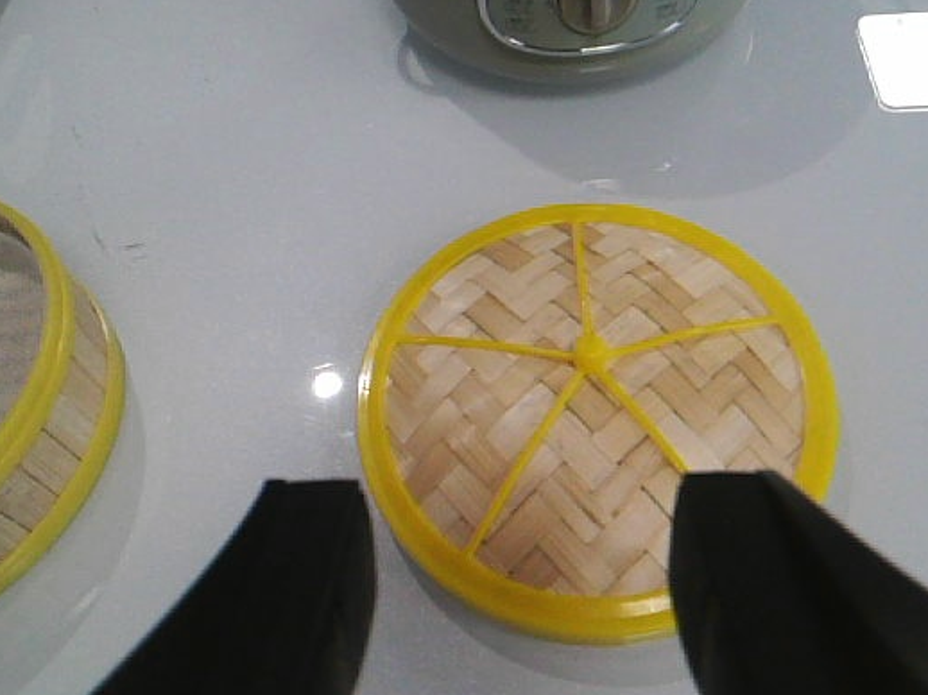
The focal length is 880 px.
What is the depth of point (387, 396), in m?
0.415
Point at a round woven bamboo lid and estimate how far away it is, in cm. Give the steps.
Pixel: (583, 357)
Endpoints: (421, 563), (753, 262)
Size in the image = √((753 − 421)² + (563 − 262)²) = 448 px
Real size ≈ 21.7 cm
Depth = focal length × real size / size in the image = 880 × 21.7 / 448 = 42.6 cm
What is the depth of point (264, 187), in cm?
52.1
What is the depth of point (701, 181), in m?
0.502
